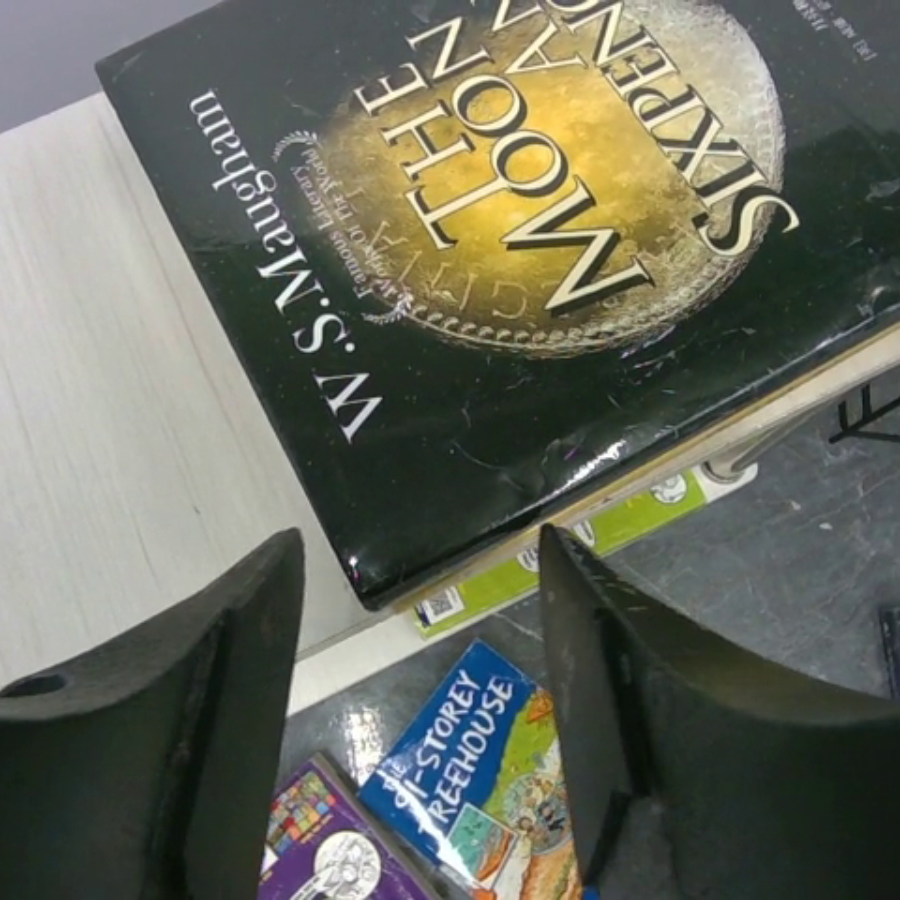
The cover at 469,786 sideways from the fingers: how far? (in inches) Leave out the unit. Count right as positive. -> +1.1
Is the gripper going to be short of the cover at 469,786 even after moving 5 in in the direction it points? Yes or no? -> no
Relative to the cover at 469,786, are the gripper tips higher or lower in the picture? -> higher
